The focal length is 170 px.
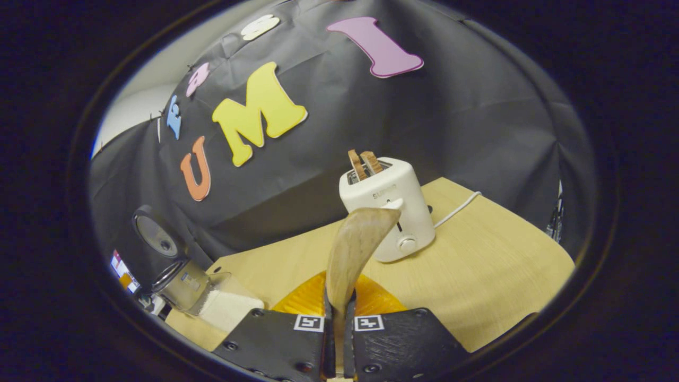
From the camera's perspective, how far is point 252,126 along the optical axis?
1.534 feet

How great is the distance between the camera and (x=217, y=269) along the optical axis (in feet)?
2.154

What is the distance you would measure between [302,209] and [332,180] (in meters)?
0.169

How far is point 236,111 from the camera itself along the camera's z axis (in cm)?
45.3

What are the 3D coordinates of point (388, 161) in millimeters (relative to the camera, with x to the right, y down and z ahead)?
(104, -103, 330)

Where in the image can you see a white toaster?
(416, 205)

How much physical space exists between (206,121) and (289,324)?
33.67 inches

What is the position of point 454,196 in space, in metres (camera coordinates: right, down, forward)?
(0.310, -0.030, 0.380)

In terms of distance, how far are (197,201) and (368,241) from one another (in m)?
0.984

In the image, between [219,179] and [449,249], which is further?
[219,179]

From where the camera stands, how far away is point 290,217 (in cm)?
62.1

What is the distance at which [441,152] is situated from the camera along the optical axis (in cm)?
42.9

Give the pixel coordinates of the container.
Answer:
[227,308]

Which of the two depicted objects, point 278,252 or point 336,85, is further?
point 278,252

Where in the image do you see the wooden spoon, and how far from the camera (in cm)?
[358,242], 8.9 cm

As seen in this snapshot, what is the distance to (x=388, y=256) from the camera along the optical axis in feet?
0.923

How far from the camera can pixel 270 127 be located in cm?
45.5

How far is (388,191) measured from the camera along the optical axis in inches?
10.26

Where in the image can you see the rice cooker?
(177, 275)

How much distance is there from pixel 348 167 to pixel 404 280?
36.2 centimetres

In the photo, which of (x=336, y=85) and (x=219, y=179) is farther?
(x=219, y=179)
